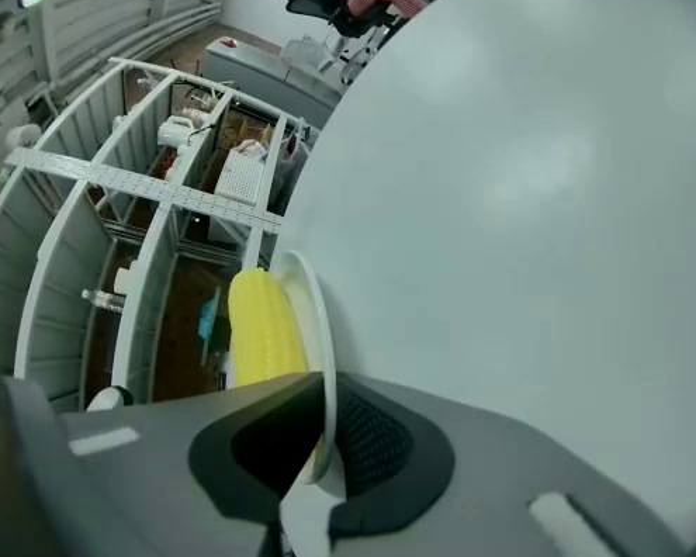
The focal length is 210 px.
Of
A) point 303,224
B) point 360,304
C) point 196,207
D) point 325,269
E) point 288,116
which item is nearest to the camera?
point 360,304

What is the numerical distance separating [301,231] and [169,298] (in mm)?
1357

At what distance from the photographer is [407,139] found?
107mm

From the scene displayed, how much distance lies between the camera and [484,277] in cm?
6.5

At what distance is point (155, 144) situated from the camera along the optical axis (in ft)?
3.298

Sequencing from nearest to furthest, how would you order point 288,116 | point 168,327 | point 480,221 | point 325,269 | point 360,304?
point 480,221 < point 360,304 < point 325,269 < point 168,327 < point 288,116

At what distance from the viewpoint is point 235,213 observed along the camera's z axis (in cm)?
85.1

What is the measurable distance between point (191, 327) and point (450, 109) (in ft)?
4.935

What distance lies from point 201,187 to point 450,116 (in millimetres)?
1744

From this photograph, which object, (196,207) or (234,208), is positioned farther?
(234,208)

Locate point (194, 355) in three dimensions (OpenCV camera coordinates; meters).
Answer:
(-0.933, 0.485, 1.087)

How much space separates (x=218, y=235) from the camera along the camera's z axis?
1.243 meters

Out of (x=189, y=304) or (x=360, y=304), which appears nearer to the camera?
(x=360, y=304)

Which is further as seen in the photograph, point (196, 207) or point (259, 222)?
point (259, 222)

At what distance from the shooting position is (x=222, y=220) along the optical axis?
84.5 centimetres

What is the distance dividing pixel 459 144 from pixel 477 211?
35 mm

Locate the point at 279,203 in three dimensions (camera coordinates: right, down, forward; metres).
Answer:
(-0.438, -0.484, 1.271)

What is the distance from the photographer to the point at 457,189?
7.8cm

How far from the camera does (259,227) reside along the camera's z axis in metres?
0.906

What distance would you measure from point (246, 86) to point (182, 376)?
8.082ft

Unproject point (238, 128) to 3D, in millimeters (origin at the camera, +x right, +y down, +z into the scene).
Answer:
(-749, -1047, 1174)

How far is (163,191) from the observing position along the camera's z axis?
66.3 centimetres

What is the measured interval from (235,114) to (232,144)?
232mm
